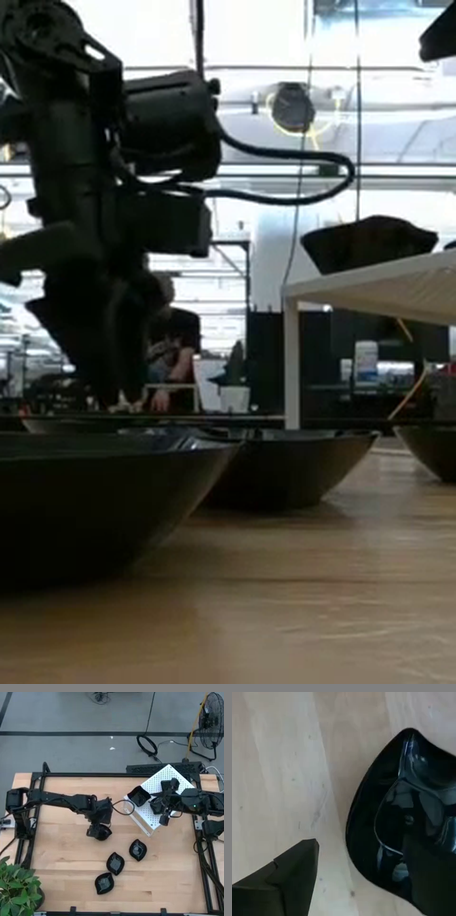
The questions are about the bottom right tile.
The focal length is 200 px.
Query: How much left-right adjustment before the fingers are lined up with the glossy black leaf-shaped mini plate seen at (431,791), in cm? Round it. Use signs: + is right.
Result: 4
